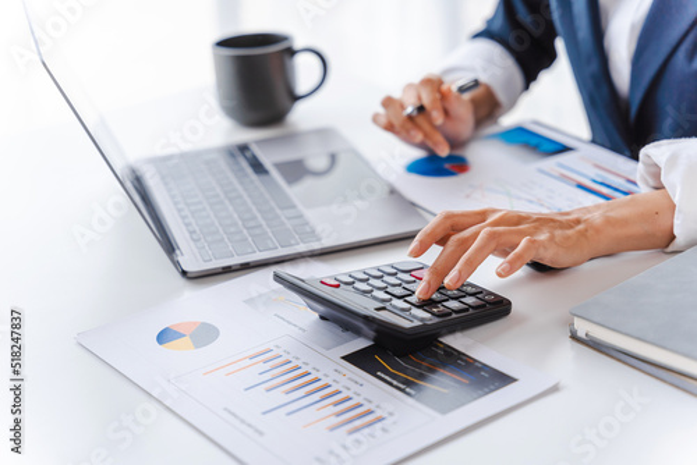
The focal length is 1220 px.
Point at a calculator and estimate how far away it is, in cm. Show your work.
Position in the image: (396, 305)
Opposite edges: (273, 277), (508, 313)
Size in the image = √((508 - 273)² + (313 - 277)²) = 238 px
Real size ≈ 18.2 cm
Distance = focal length × real size / size in the image = 1220 × 18.2 / 238 = 93.3 cm
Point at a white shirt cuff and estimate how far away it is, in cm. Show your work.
Position in the image: (487, 70)
Opposite edges: (452, 52), (524, 89)
Size in the image = √((524 - 452)² + (89 - 52)²) = 81 px
Real size ≈ 9.1 cm
Distance = focal length × real size / size in the image = 1220 × 9.1 / 81 = 137.1 cm
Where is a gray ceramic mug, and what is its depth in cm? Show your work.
Position in the image: (258, 77)
Opposite edges: (216, 77), (325, 75)
Size in the image = √((325 - 216)² + (77 - 75)²) = 109 px
Real size ≈ 11.8 cm
Distance = focal length × real size / size in the image = 1220 × 11.8 / 109 = 132.1 cm
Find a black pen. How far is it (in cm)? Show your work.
Position in the image: (455, 88)
Opposite edges: (403, 114), (478, 80)
Size in the image = √((478 - 403)² + (114 - 80)²) = 82 px
Real size ≈ 8.7 cm
Distance = focal length × real size / size in the image = 1220 × 8.7 / 82 = 129.4 cm
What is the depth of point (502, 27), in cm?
138.0
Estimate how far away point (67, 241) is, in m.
1.092
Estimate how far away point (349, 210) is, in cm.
111.5
